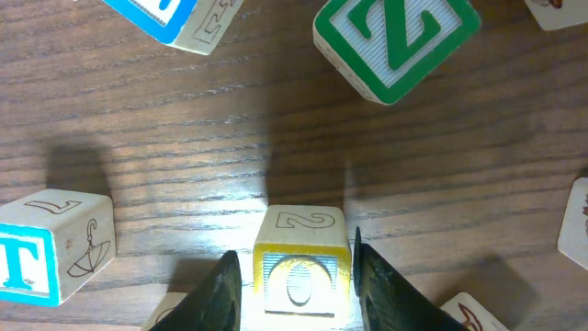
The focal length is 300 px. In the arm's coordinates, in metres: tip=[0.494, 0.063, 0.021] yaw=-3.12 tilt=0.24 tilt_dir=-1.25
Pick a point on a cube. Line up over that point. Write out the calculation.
Cube: pixel (300, 248)
Spot straight below the gripper: (290, 273)
Error right in the picture ≈ 0.003 m
Error up in the picture ≈ 0.012 m
Picture right, in the arm's axes = (cos(yaw), sin(yaw)) = (cos(-3.12), sin(-3.12)) = (-1.000, -0.022)
Picture up, in the arm's axes = (-sin(yaw), cos(yaw)) = (0.022, -1.000)
Move = error right × picture right + error up × picture up = 0.003 × (-1.000, -0.022) + 0.012 × (0.022, -1.000) = (-0.003, -0.012) m
New position = tip + move = (0.494, 0.063) + (-0.003, -0.012) = (0.491, 0.051) m
Length of the move = √((-0.003)² + (-0.012)²) = 0.012 m
Lined up already (within 0.02 m)? 0.012 < 0.02, so yes
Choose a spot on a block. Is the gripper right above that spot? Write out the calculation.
Block: pixel (58, 247)
Spot straight below the gripper: (290, 273)
Error right in the picture ≈ -0.077 m
Error up in the picture ≈ 0.007 m
Picture right, in the arm's axes = (cos(yaw), sin(yaw)) = (cos(-3.12), sin(-3.12)) = (-1.000, -0.022)
Picture up, in the arm's axes = (-sin(yaw), cos(yaw)) = (0.022, -1.000)
Move = error right × picture right + error up × picture up = -0.077 × (-1.000, -0.022) + 0.007 × (0.022, -1.000) = (0.077, -0.005) m
New position = tip + move = (0.494, 0.063) + (0.077, -0.005) = (0.571, 0.058) m
Length of the move = √(0.077² + (-0.005)²) = 0.077 m
Lined up (within 0.02 m)? 0.077 ≥ 0.02, so no
